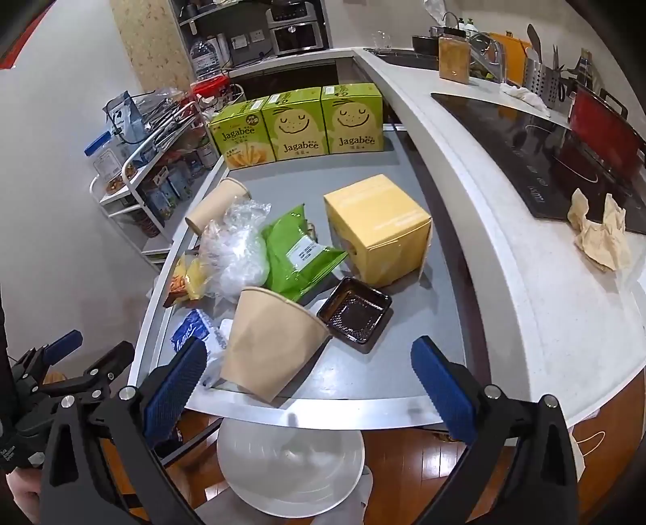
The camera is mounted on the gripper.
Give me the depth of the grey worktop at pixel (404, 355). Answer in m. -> 0.213
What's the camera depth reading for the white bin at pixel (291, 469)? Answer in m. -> 0.436
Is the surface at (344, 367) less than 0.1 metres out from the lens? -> nope
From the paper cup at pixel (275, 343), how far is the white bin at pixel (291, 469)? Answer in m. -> 0.458
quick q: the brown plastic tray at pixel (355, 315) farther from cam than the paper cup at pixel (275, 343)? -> yep
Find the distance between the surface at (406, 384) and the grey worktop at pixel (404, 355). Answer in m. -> 0.028
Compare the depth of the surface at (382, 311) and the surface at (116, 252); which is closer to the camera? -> surface at (382, 311)
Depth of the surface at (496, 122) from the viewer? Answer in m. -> 0.223
